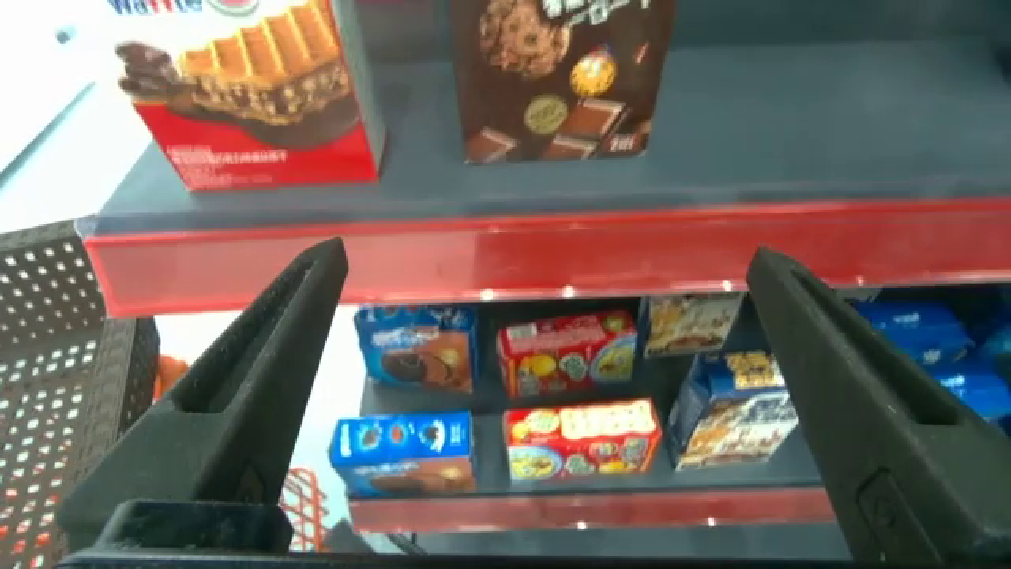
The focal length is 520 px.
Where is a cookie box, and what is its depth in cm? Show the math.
Location: (571, 441)
Opposite edges: (507, 447), (661, 433)
Size in the image = √((661 − 507)² + (447 − 433)²) = 155 px
Actual size ≈ 15.1 cm
Distance from the camera = focal length × actual size ÷ size in the image = 520 × 15.1 ÷ 155 = 50.7 cm
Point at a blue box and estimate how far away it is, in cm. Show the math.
Location: (416, 339)
Opposite edges: (360, 349), (476, 349)
Size in the image = 476 − 360 = 116 px
Actual size ≈ 13.6 cm
Distance from the camera = focal length × actual size ÷ size in the image = 520 × 13.6 ÷ 116 = 61.0 cm
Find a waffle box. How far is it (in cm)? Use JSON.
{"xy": [240, 71], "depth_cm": 20.5}
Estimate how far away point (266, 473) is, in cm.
8.8
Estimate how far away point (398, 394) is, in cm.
62.5
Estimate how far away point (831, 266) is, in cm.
24.0
